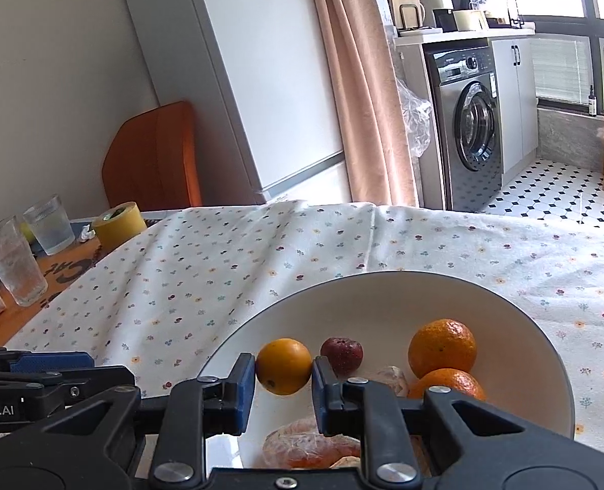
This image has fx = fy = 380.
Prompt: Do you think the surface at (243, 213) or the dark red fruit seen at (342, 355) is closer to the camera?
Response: The dark red fruit seen at (342, 355).

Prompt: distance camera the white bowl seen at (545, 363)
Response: Around 6.4 in.

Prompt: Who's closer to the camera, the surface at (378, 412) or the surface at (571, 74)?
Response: The surface at (378, 412).

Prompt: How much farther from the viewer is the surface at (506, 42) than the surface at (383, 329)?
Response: Around 57.3 in.

